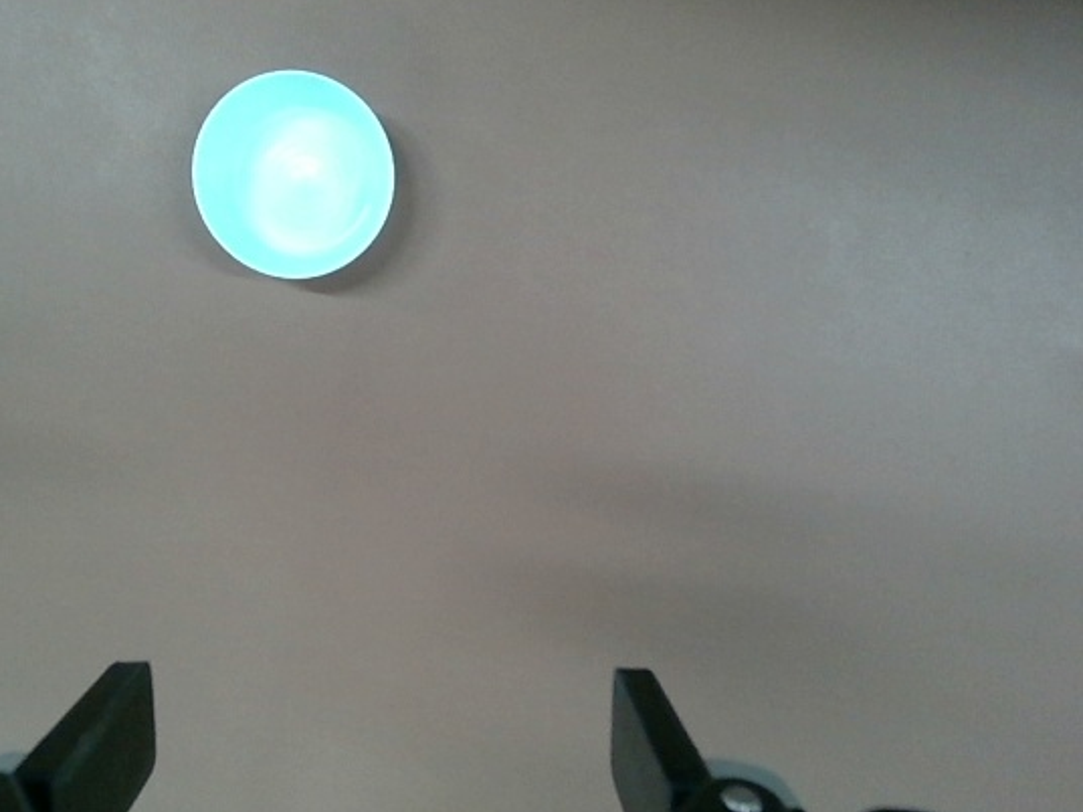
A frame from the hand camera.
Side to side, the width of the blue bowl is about 12.1 centimetres.
